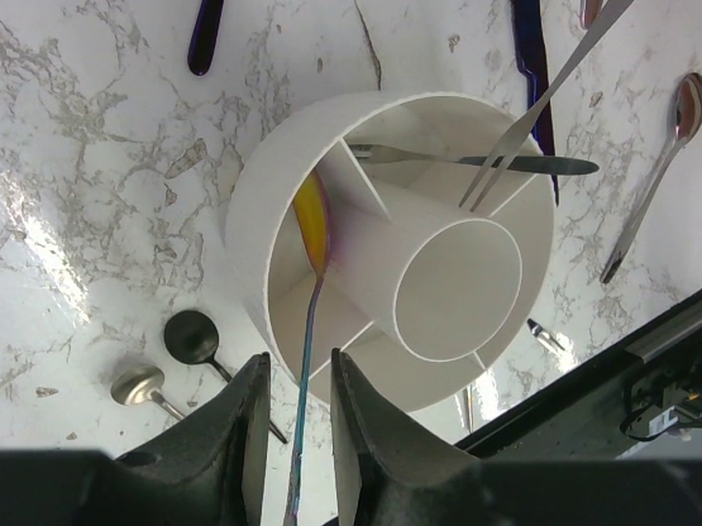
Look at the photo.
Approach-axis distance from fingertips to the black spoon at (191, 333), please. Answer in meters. 0.086 m
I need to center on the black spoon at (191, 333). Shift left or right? left
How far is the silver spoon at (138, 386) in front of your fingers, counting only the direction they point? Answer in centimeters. 5.9 cm
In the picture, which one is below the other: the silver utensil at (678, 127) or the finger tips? the finger tips
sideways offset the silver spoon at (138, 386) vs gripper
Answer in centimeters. left: 9.1 cm
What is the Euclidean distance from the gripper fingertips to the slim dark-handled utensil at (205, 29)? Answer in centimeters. 17.5 cm
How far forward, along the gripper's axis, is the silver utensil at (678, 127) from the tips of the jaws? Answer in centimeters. 25.6 cm
